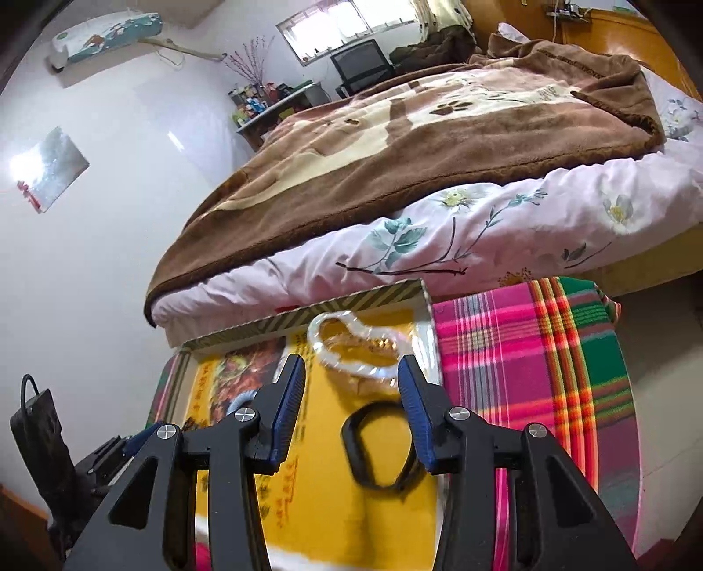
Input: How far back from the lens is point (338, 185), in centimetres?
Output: about 55.2 centimetres
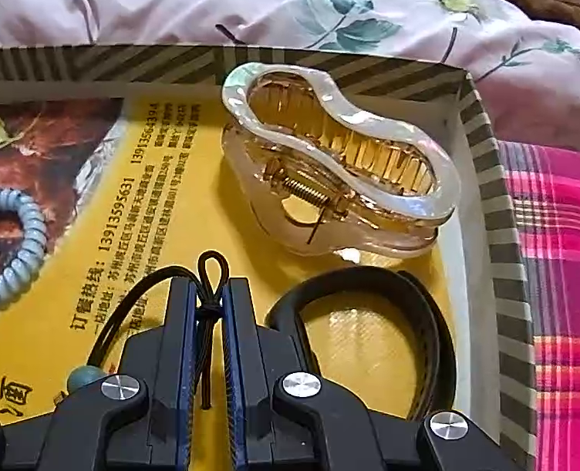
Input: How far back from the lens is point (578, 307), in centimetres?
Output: about 16.2 centimetres
